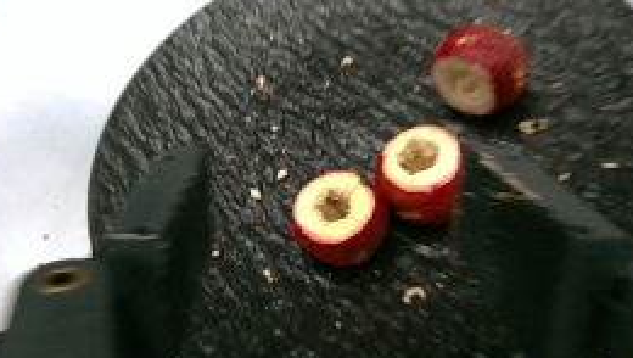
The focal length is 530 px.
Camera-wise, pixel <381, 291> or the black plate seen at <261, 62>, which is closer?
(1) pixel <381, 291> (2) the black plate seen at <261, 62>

1

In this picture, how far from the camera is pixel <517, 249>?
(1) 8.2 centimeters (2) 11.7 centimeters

1

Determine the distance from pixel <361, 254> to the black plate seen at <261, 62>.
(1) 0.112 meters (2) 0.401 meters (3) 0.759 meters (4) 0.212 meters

1

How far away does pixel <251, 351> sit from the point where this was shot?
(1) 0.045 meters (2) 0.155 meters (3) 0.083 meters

2

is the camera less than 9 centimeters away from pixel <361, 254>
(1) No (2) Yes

1

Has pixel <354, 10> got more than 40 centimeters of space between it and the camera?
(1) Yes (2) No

2

